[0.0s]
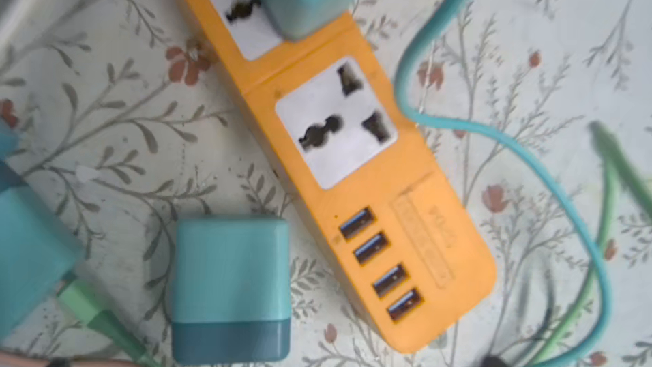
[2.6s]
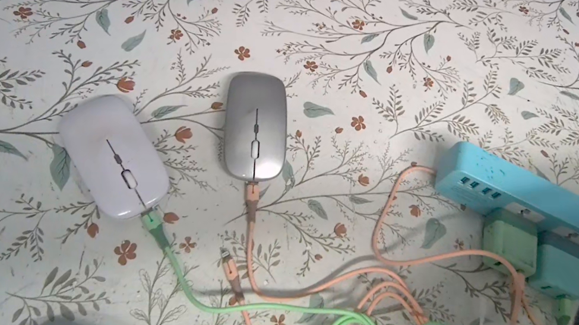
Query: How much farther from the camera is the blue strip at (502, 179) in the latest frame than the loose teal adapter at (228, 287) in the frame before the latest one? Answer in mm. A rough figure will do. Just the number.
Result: 200
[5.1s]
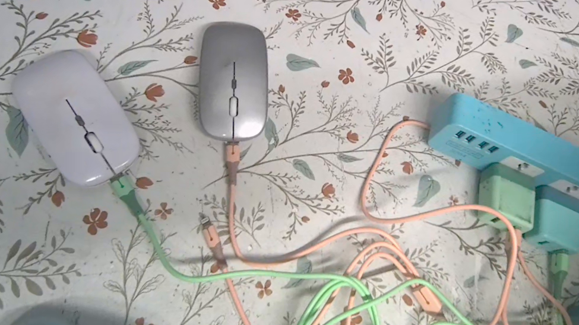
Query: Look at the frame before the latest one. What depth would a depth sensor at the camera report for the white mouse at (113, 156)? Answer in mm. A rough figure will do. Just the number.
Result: 319
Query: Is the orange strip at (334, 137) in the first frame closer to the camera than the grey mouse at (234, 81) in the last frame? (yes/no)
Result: Yes.
